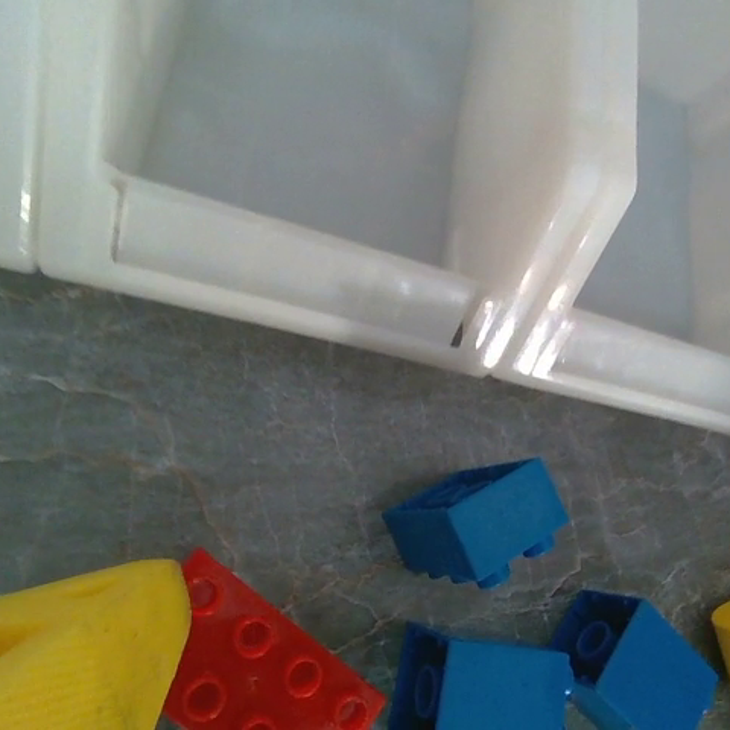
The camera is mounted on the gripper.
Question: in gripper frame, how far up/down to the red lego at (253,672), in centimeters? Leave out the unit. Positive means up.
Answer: -5.7

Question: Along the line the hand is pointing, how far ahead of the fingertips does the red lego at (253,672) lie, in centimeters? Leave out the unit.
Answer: 2.7

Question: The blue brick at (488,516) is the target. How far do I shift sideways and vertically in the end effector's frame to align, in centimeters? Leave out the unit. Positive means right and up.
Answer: 0.7, -2.8

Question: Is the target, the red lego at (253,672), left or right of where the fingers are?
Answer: left

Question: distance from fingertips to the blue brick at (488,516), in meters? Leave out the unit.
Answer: 0.058

